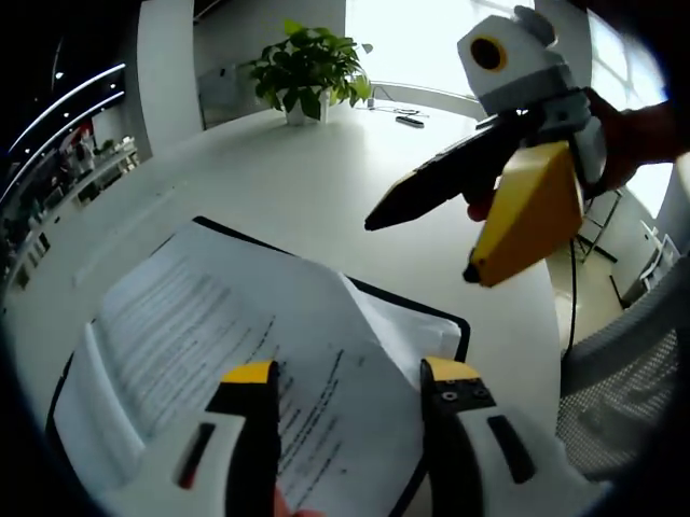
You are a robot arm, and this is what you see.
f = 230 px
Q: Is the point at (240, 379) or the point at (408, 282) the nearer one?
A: the point at (240, 379)
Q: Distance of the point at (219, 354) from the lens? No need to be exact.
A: 12 cm
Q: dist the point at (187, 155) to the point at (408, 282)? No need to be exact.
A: 68 cm
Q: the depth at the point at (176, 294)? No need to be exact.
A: 15 cm
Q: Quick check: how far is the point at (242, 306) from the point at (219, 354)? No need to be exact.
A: 4 cm
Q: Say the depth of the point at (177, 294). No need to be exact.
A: 15 cm
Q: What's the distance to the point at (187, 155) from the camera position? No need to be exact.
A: 48 cm
